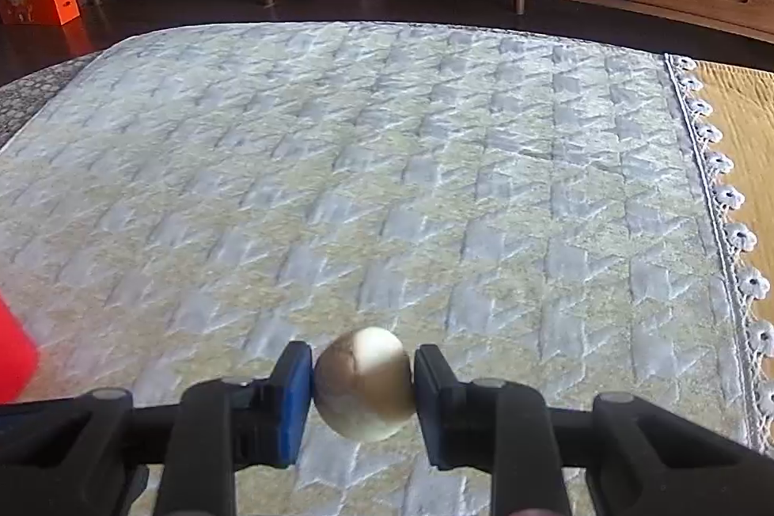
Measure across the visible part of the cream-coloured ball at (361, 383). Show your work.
True span ~ 2.7 cm
Edge pixels: (355, 331), (369, 440)
Span in pixels = sqrt((369 - 355)**2 + (440 - 331)**2) = 110 px
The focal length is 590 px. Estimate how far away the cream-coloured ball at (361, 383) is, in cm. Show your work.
Distance from the camera = focal length * true span / span in pixels = 590 * 2.7 / 110 = 14.5 cm
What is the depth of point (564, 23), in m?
1.507
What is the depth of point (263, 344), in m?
0.262
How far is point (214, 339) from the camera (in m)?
0.267
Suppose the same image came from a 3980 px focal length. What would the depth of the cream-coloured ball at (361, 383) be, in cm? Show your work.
Distance from the camera = focal length * true span / span in pixels = 3980 * 2.7 / 110 = 97.7 cm
